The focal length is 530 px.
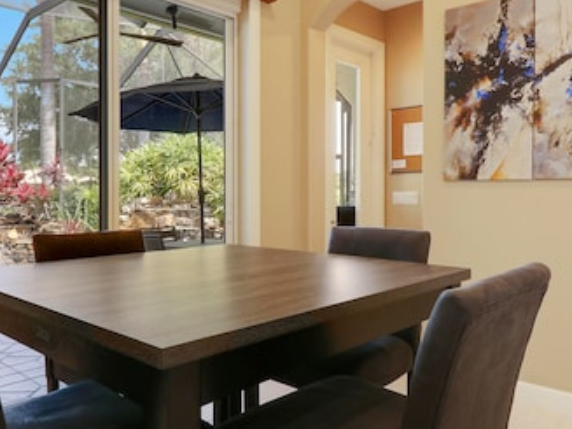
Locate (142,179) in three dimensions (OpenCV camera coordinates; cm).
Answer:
(-87, -22, 320)

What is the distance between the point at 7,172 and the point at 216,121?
144 cm

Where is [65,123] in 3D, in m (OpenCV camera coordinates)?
(-1.17, -0.49, 2.79)

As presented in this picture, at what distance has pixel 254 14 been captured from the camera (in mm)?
3564

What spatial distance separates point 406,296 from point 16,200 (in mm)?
2094

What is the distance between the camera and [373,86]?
5.01 m

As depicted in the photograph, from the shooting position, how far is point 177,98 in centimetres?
342

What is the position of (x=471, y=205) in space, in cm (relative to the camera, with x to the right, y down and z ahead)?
(108, -5, 309)

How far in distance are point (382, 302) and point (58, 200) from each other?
2.07 meters

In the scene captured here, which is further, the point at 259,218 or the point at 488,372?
the point at 259,218

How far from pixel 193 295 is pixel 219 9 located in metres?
2.70

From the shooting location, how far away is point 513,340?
1050 mm

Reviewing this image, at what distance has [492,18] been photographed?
292cm

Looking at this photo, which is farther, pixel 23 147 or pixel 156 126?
pixel 156 126

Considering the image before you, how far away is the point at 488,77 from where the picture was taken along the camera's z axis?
296cm

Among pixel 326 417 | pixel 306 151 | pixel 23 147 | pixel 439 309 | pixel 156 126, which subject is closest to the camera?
pixel 439 309

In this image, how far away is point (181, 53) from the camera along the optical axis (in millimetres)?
3429

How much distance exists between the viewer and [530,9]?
9.13 ft

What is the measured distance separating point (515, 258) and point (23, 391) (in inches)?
109

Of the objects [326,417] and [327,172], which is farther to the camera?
[327,172]

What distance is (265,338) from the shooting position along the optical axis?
1002mm

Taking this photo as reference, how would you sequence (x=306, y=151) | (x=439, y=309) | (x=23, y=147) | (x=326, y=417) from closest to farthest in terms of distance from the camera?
(x=439, y=309) < (x=326, y=417) < (x=23, y=147) < (x=306, y=151)

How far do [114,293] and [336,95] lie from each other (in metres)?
4.05
